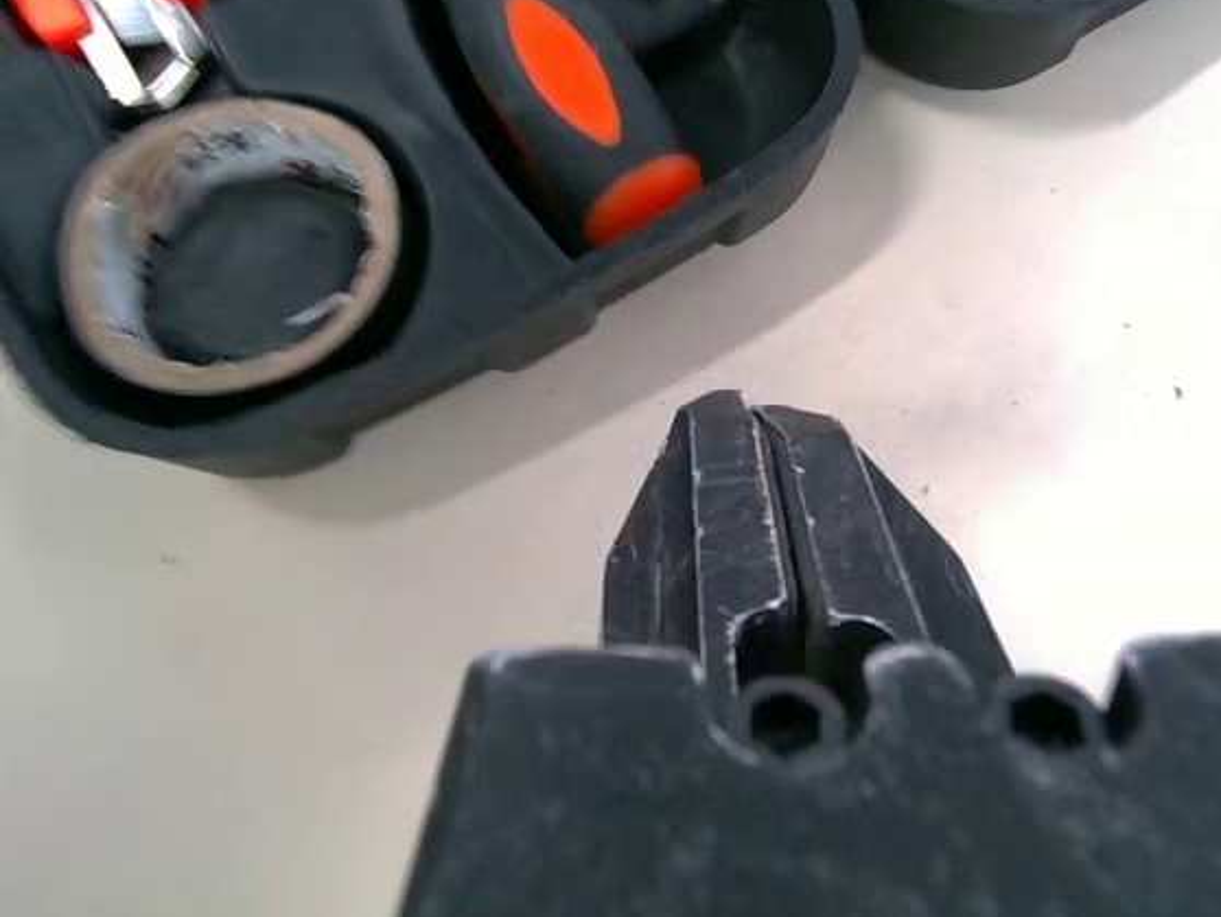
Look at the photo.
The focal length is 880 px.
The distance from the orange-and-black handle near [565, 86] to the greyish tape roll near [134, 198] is 7.1 cm.
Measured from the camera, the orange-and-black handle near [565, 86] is 14.6 cm away.
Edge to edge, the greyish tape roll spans 5.1 cm.
